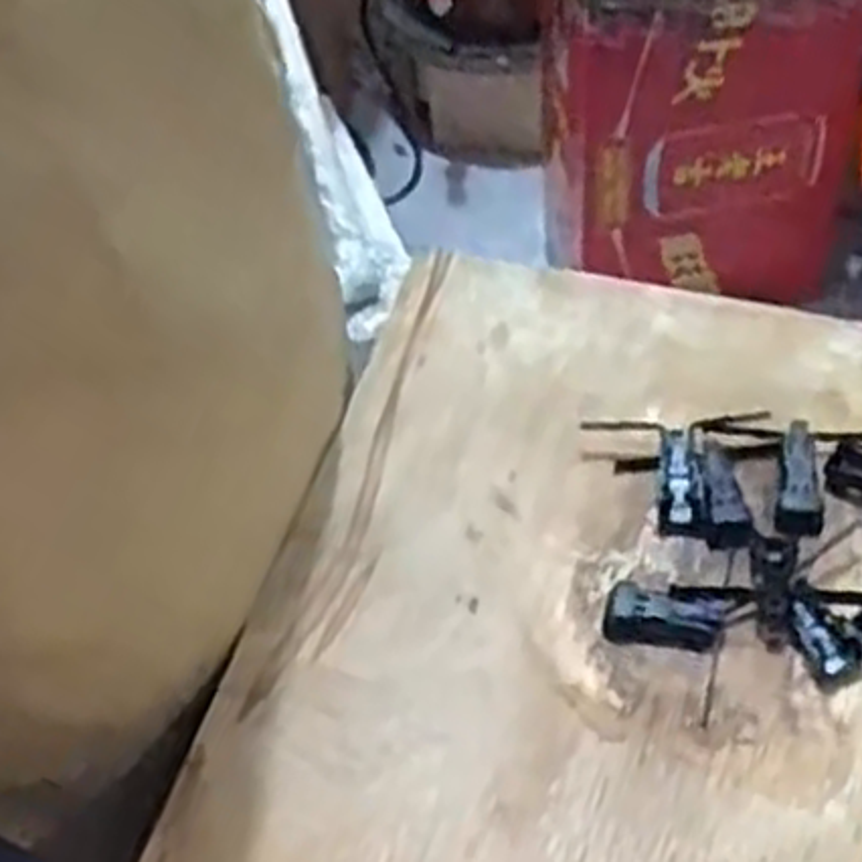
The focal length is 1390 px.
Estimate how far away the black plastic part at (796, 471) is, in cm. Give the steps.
Edge pixels: (803, 420), (796, 538)
Physical span ~ 5.2 cm
Apparent span = sqrt((803 - 796)**2 + (538 - 420)**2) = 118 px
Depth = focal length * physical span / apparent span = 1390 * 5.2 / 118 = 61.3 cm
